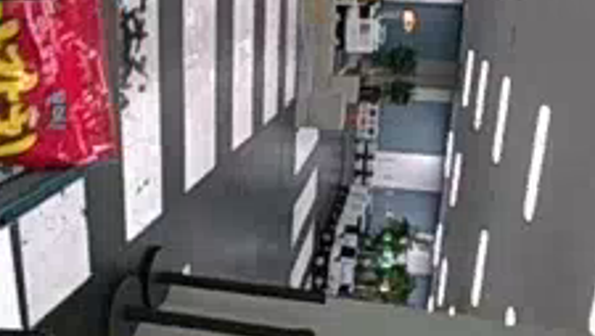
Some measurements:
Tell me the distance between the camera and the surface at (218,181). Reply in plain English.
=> The photo places the surface at (218,181) at a depth of 12.8 feet.
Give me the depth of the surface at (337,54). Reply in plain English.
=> The surface at (337,54) has a depth from the camera of 31.7 feet.
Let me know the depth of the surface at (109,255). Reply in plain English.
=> The surface at (109,255) lies at roughly 7.9 feet from the camera.
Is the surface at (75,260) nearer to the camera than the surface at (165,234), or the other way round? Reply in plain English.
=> In the comparison between the surface at (165,234) and the surface at (75,260), the closer to the camera is the surface at (75,260).
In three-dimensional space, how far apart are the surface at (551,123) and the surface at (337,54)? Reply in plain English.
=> A string stretched from the surface at (551,123) to the surface at (337,54) would measure 14.7 feet.
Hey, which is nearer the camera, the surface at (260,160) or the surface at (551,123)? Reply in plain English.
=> Looking at the surface at (260,160) and the surface at (551,123), what sits nearer the lens is the surface at (260,160).
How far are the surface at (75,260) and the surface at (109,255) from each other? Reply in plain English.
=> A straight line from the surface at (75,260) to the surface at (109,255) would be 0.9 feet long.
